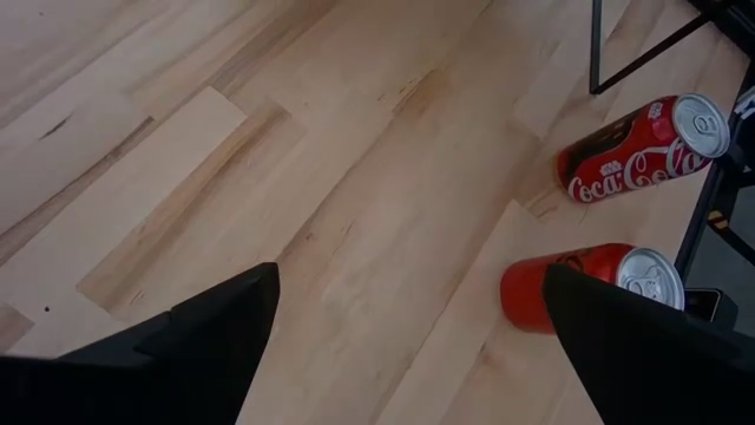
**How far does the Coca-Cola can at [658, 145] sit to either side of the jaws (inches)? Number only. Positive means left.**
-8.0

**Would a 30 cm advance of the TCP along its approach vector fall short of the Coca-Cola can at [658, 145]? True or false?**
false

